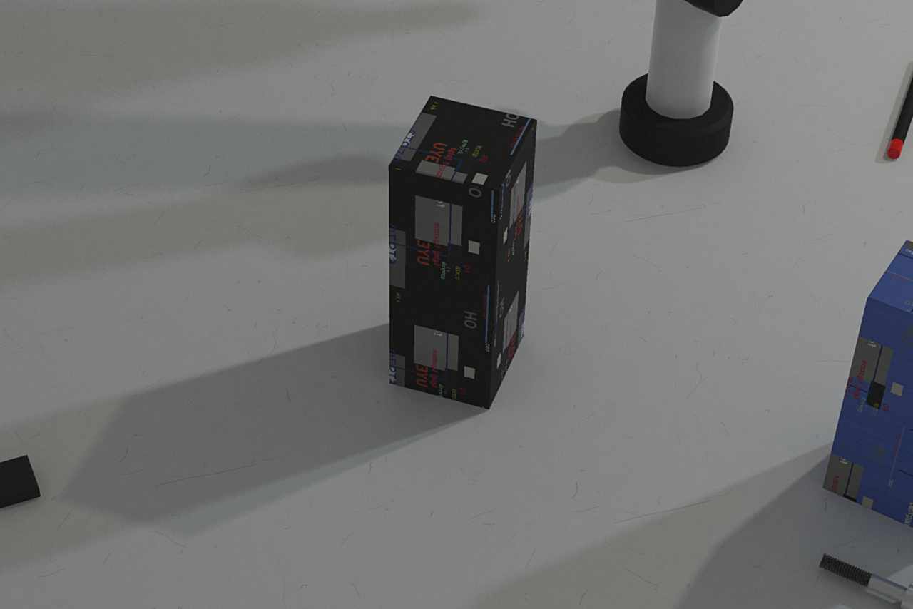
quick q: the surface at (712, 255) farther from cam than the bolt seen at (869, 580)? yep
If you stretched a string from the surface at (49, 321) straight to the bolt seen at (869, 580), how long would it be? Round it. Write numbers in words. two feet
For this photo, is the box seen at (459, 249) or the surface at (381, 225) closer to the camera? the box seen at (459, 249)
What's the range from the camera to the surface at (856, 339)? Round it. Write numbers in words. four feet
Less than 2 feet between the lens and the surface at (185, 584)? nope
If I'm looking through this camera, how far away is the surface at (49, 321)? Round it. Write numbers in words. four feet
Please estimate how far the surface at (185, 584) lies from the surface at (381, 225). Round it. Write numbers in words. one foot
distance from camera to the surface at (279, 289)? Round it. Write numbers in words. four feet
